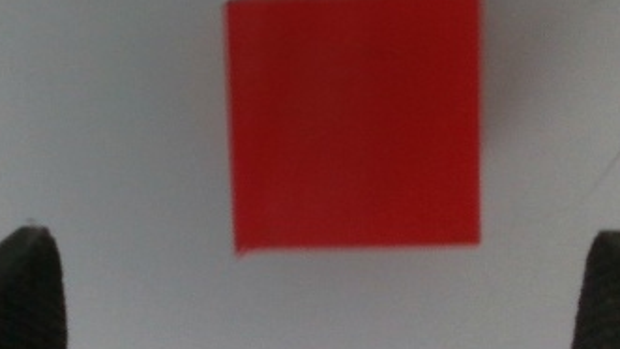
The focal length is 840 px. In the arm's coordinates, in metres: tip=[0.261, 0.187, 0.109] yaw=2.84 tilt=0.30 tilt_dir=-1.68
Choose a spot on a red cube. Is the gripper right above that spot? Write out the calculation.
Red cube: at (358, 121)
Spot straight below the gripper: (313, 224)
Error right in the picture ≈ 0.009 m
Error up in the picture ≈ 0.022 m
Picture right, in the arm's axes = (cos(yaw), sin(yaw)) = (cos(2.84), sin(2.84)) = (-0.955, 0.297)
Picture up, in the arm's axes = (-sin(yaw), cos(yaw)) = (-0.297, -0.955)
Move = error right × picture right + error up × picture up = 0.009 × (-0.955, 0.297) + 0.022 × (-0.297, -0.955) = (-0.015, -0.018) m
New position = tip + move = (0.261, 0.187) + (-0.015, -0.018) = (0.246, 0.169) m
Length of the move = √((-0.015)² + (-0.018)²) = 0.023 m
Lined up (within 0.02 m)? 0.023 ≥ 0.02, so no
